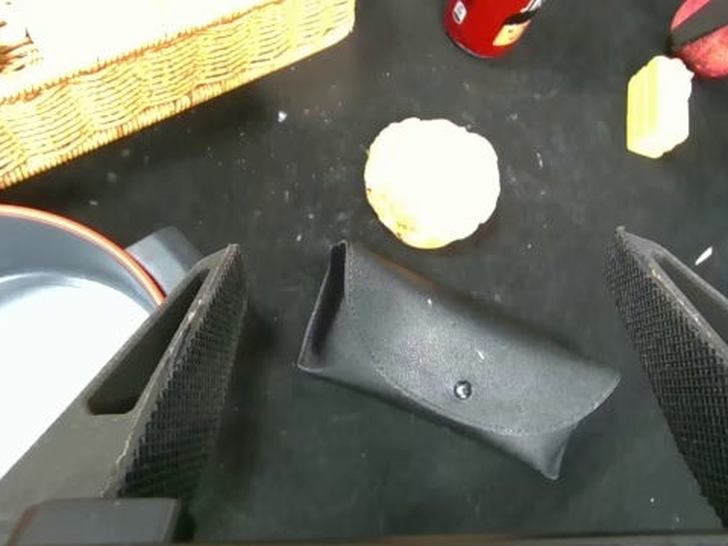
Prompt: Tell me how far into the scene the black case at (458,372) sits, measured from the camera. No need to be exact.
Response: 25 centimeters

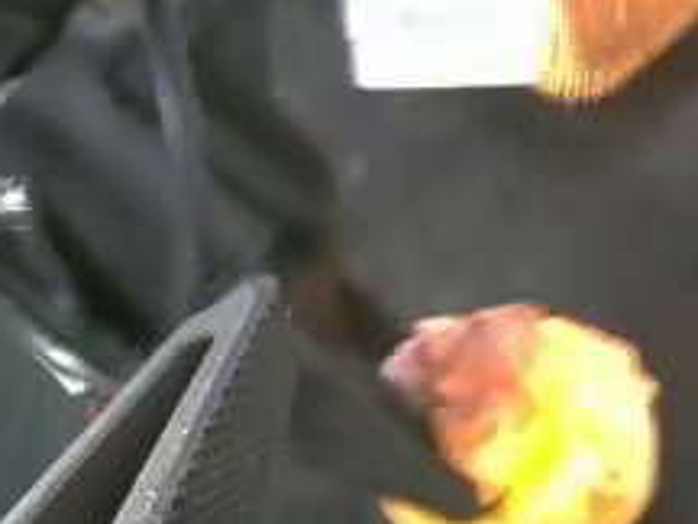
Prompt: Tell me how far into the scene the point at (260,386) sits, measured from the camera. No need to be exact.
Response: 12 centimeters

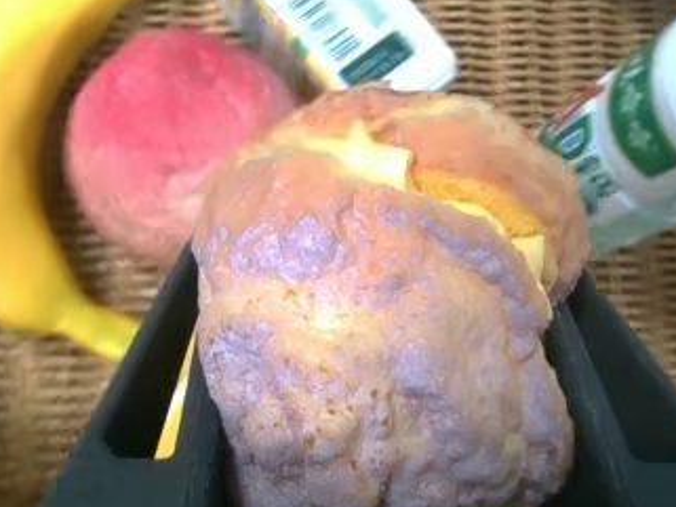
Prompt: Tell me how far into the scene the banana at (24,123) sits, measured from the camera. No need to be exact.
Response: 21 centimeters

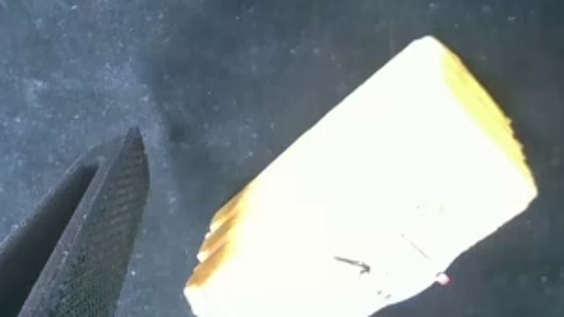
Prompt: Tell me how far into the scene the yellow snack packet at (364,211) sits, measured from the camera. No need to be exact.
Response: 10 centimeters

